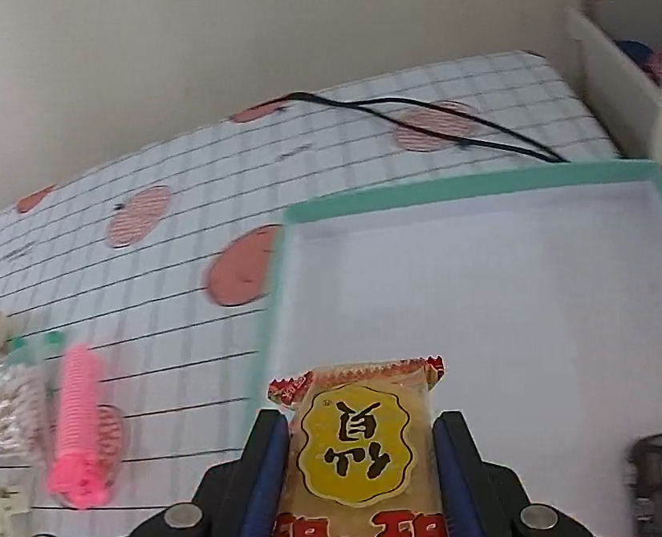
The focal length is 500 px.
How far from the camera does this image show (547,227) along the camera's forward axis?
0.265 metres

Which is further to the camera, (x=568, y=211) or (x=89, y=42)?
(x=89, y=42)

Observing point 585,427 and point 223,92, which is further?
point 223,92

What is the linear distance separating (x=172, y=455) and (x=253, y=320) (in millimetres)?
93

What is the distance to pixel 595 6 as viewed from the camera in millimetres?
425

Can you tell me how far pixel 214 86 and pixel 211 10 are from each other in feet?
0.302

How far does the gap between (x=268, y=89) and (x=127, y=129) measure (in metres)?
0.182

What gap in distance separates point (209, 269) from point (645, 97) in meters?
0.366

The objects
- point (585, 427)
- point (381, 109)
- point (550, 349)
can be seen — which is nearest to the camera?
point (585, 427)

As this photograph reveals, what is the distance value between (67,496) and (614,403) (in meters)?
0.304

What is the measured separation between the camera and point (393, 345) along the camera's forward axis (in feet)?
0.816

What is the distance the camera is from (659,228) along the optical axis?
0.239 meters

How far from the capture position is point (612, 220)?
0.254 m

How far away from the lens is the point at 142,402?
0.905 feet

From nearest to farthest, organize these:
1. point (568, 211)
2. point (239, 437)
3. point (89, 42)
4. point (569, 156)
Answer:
point (239, 437) < point (568, 211) < point (569, 156) < point (89, 42)

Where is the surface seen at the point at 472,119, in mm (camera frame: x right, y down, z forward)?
(107, -115, 355)

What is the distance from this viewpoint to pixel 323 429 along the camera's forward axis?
11.2 centimetres

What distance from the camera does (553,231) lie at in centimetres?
26.3

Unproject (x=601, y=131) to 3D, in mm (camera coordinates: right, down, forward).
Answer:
(196, -103, 314)

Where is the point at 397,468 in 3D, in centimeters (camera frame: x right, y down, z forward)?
(1.4, 4.3, 10.0)

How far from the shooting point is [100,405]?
0.283 m

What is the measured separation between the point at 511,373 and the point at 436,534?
0.493ft

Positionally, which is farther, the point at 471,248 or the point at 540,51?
the point at 540,51
